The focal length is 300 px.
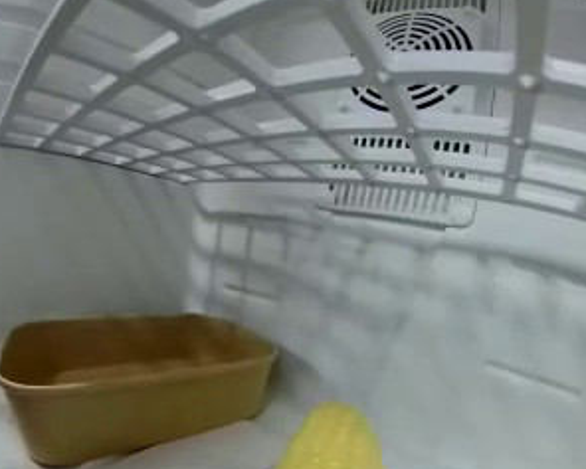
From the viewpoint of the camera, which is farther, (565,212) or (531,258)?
(531,258)

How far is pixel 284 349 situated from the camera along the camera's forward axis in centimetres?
21.9

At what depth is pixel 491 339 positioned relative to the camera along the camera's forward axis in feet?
0.457

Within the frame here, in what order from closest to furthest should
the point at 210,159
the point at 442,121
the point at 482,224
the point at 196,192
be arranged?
the point at 442,121
the point at 482,224
the point at 210,159
the point at 196,192

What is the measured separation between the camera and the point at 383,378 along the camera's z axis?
17.0 centimetres

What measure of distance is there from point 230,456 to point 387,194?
0.619 ft

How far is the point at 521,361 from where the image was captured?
0.126 m

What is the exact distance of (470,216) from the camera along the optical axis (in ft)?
0.537

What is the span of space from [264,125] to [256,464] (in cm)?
17.2

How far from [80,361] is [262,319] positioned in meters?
0.149

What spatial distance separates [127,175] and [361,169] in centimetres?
18.7

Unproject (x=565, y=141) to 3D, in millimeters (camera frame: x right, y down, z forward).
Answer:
(78, -34, 72)

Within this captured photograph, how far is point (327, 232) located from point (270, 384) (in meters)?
0.129

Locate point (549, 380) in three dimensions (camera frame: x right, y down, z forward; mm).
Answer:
(140, 68, 114)

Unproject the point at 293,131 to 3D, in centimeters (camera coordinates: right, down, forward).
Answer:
(0.0, -4.3, 12.9)

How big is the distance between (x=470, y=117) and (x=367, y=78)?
0.036m

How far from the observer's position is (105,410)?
0.112 meters

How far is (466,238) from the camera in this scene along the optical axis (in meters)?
0.162

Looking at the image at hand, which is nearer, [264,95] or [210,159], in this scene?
[264,95]

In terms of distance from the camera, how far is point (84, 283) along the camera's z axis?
8.33 inches

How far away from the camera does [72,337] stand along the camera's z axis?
191 mm

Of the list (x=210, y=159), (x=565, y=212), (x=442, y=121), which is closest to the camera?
(x=442, y=121)

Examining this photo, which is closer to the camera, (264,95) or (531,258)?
(264,95)
